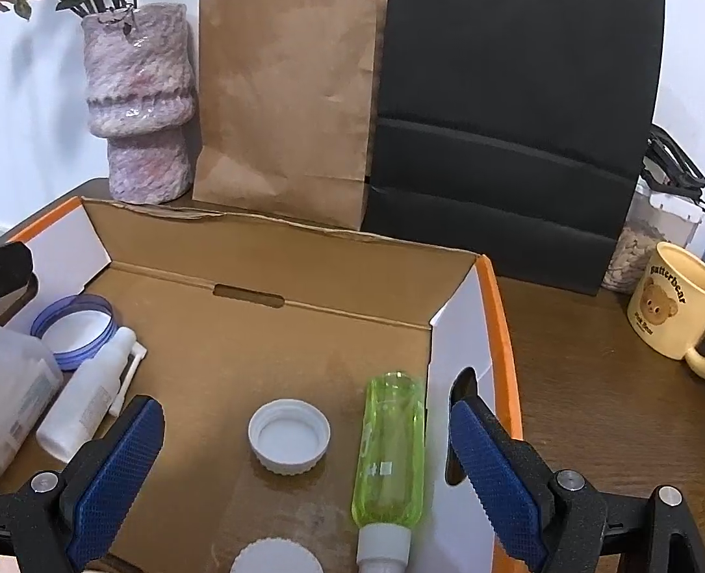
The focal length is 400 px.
(1) what depth is the cardboard box at (288, 263) at
Solution: Depth: 279 millimetres.
